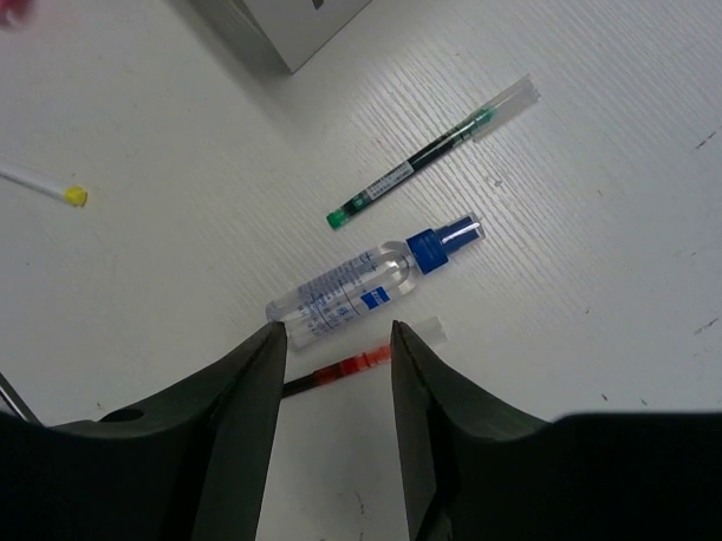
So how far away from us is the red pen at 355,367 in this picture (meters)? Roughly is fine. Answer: 0.28 m.
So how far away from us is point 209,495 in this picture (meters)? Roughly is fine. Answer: 0.07 m.
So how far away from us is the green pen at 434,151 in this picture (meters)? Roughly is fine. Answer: 0.27 m.
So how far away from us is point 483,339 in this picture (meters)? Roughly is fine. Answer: 0.28 m.
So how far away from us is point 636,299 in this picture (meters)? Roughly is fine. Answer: 0.27 m.
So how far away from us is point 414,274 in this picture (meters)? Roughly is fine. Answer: 0.26 m.
